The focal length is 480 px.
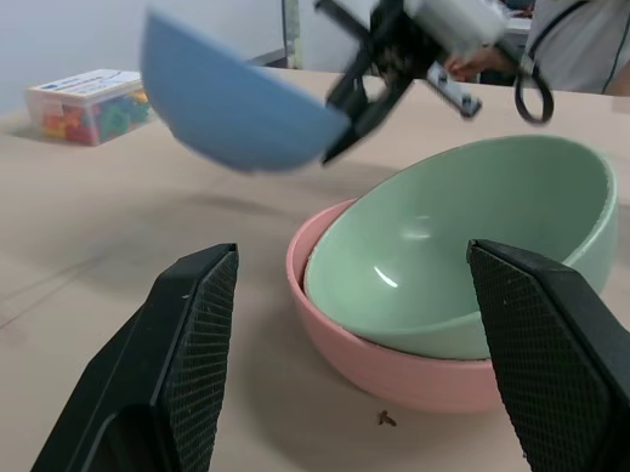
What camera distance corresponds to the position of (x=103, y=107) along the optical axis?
55.4 cm

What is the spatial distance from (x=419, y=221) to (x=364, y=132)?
0.066 meters

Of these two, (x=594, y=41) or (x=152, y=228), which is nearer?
(x=152, y=228)

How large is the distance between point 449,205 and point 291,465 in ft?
0.529

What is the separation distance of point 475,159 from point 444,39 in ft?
0.217

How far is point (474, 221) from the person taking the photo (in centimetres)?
26.8

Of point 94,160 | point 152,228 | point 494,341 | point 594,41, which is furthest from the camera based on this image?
point 594,41

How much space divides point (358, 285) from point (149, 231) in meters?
0.189

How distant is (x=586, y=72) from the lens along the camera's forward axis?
3.034ft

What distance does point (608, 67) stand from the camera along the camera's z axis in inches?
35.89

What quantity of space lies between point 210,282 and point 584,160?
0.192 metres

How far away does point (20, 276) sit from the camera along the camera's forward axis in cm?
32.5

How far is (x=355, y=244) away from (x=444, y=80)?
128mm

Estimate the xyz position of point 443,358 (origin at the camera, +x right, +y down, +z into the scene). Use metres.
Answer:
(0.045, 0.043, 0.169)

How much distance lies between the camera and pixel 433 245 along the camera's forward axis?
0.278m

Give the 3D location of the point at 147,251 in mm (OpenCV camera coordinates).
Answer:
(-121, 11, 344)

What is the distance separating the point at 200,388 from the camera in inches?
2.86

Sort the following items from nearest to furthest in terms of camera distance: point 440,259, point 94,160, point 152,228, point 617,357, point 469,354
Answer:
point 617,357, point 469,354, point 440,259, point 152,228, point 94,160

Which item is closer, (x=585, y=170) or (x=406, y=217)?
(x=585, y=170)

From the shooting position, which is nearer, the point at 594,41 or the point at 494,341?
the point at 494,341

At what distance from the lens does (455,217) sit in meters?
0.274

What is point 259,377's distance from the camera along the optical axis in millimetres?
234

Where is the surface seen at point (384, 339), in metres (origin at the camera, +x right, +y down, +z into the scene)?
(0.025, 0.037, 0.172)
